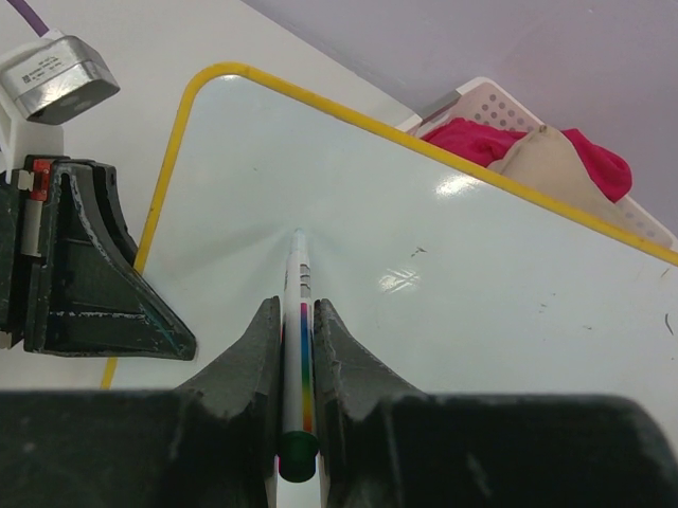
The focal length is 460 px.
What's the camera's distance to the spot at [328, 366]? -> 9.0 centimetres
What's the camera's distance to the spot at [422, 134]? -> 52.5 centimetres
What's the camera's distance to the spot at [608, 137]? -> 55.5 centimetres
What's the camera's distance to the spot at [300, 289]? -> 15.7 centimetres
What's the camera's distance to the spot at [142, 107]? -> 48.0 centimetres
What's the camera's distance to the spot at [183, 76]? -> 52.1 centimetres
